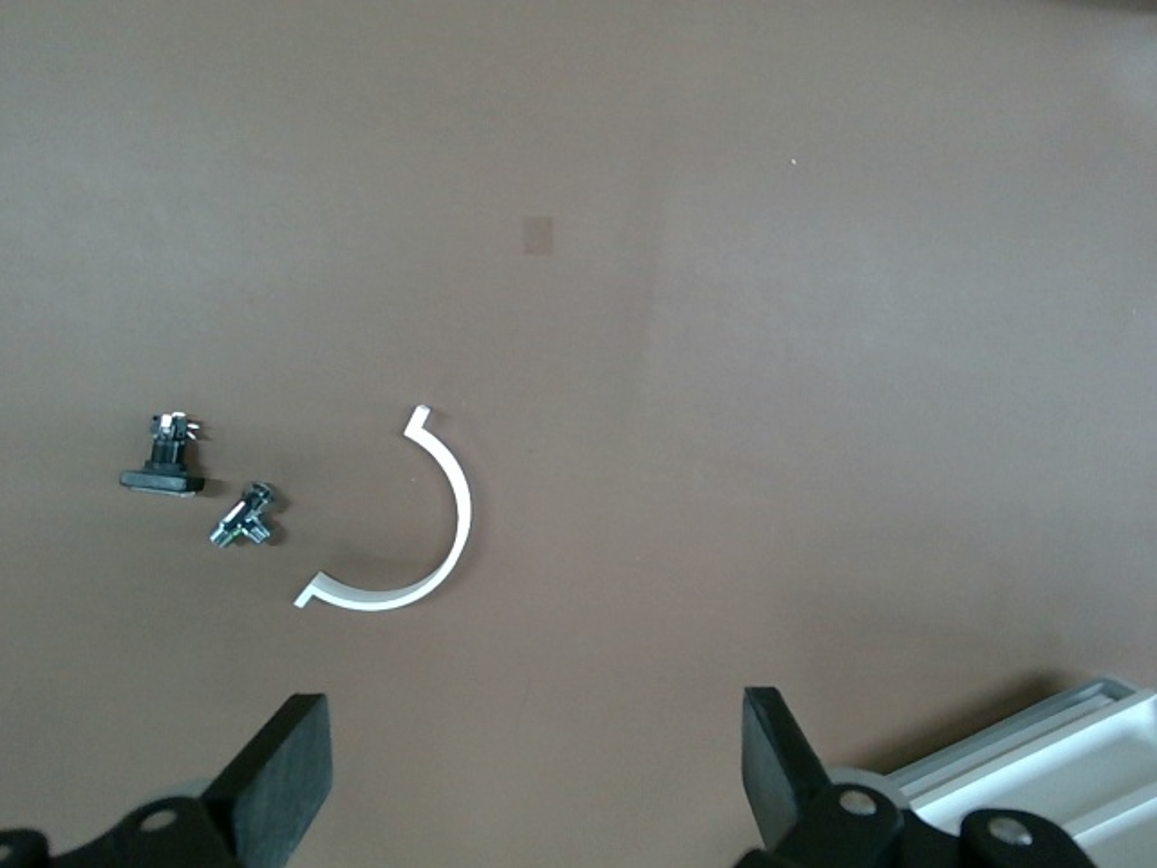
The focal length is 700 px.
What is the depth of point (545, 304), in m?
0.566
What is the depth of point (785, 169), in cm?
56.0
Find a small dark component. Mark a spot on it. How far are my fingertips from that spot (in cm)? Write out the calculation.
Where the fingertips would meet: pixel (540, 706), depth ≈ 16.4 cm
Small dark component: pixel (163, 474), depth ≈ 55.5 cm
Forward = object depth - fingertip depth = 55.5 - 16.4 = 39.1 cm
Right of the fingertips ≈ -32.5 cm
Down from the fingertips ≈ -3.6 cm
Distance = √(forward² + right² + down²) = √(39.1² + (-32.5)² + (-3.6)²) = 51.0 cm
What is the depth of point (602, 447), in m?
0.585
